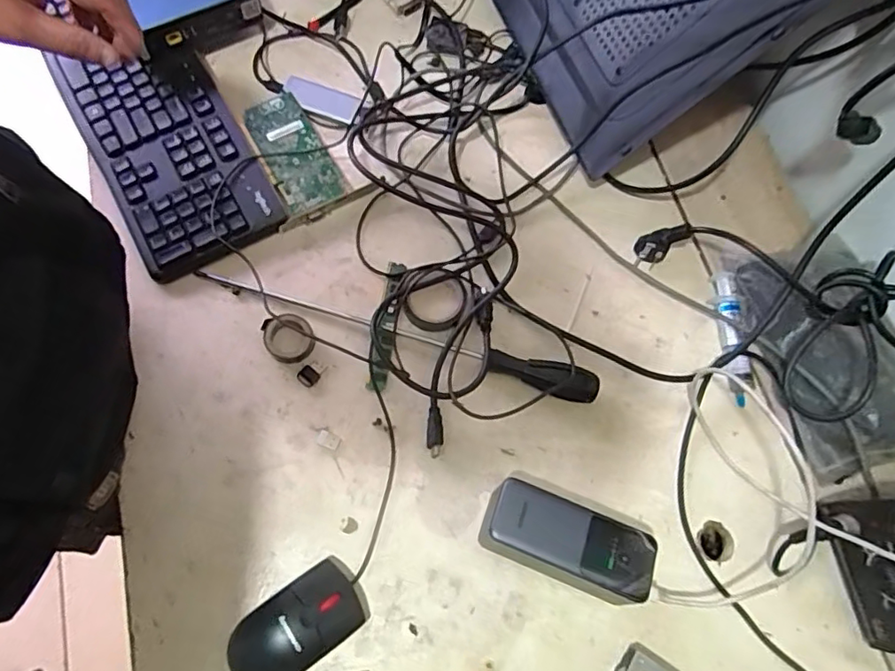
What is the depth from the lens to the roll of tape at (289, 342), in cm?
54.5
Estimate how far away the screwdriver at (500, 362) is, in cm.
54.3
